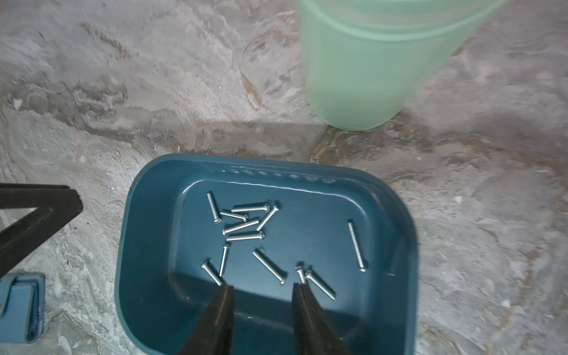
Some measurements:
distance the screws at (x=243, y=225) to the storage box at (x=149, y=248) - 4.1 in
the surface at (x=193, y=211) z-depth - 9.9 in
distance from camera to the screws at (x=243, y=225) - 9.4 in
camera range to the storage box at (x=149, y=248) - 8.9 in
